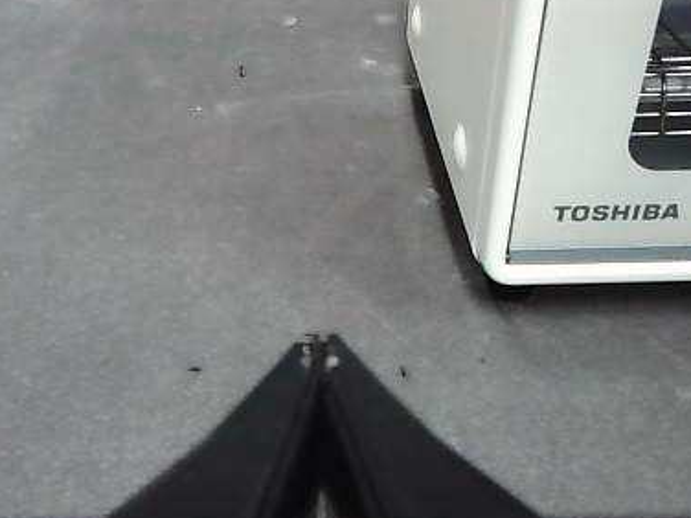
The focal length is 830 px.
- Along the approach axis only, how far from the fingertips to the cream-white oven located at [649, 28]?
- 131 mm in the pointing direction.
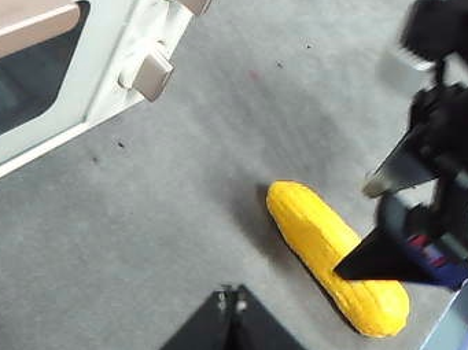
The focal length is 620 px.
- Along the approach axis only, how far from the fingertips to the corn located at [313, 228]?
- 297 mm in the pointing direction.
